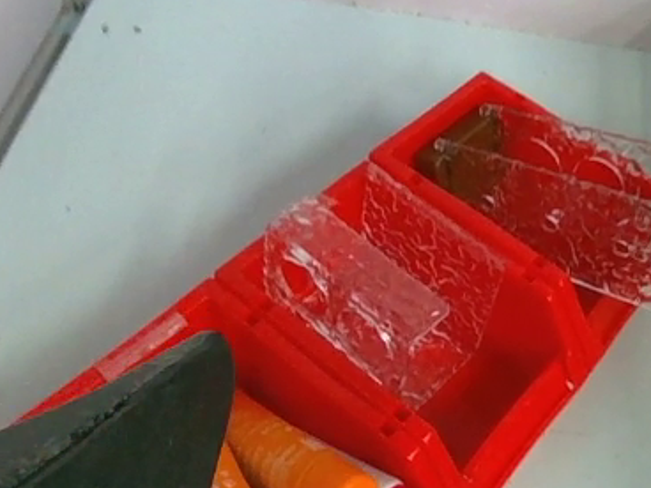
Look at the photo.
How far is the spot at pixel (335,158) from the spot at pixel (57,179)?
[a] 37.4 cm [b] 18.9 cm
b

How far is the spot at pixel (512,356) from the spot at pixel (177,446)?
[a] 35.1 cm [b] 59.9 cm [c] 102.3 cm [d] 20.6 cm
a

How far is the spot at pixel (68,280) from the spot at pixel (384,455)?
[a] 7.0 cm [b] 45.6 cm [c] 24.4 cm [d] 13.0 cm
c

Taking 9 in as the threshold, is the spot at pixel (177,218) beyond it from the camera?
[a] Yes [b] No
a

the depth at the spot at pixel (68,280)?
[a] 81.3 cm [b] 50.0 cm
b

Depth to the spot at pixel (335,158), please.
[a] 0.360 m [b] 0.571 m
b

